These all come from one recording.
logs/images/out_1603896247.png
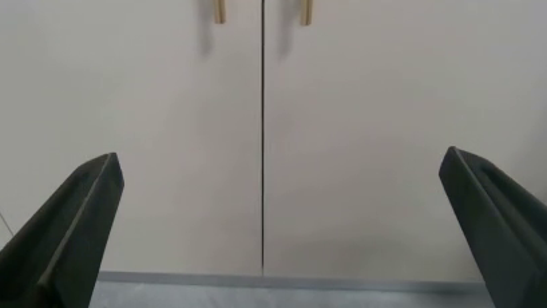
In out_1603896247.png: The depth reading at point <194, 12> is 43.4 centimeters.
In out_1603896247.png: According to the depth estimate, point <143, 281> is 80.2 centimeters from the camera.
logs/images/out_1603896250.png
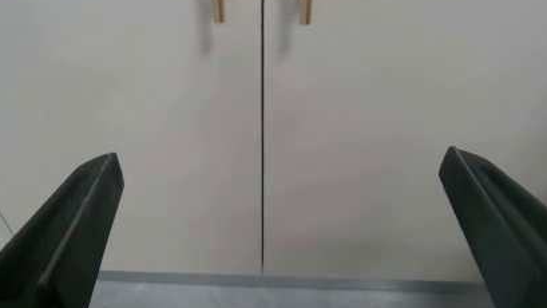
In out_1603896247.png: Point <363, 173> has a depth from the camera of 57.0 centimeters.
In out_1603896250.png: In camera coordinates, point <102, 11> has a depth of 43.2 centimeters.
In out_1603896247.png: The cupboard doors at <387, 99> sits 50.0 centimeters from the camera.
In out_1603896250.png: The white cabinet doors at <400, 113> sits 51.3 centimeters from the camera.
